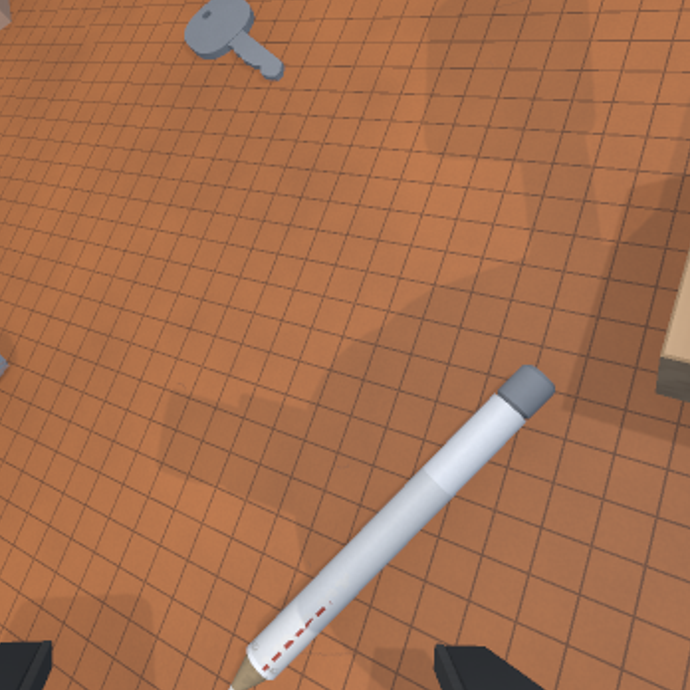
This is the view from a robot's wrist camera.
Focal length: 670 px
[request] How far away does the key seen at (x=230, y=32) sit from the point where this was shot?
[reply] Close to 24.2 cm.
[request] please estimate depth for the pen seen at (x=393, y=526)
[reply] The camera is 15.9 cm from the pen seen at (x=393, y=526).
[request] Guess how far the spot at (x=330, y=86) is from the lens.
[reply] I'd estimate 22.1 cm.
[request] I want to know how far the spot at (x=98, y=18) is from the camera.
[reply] 28.2 cm or so.
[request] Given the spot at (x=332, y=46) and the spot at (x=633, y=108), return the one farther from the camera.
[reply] The spot at (x=332, y=46) is further away.
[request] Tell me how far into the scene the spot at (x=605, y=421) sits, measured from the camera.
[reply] Its depth is about 16.0 cm.
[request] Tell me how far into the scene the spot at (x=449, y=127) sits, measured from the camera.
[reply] It's 19.9 cm away.
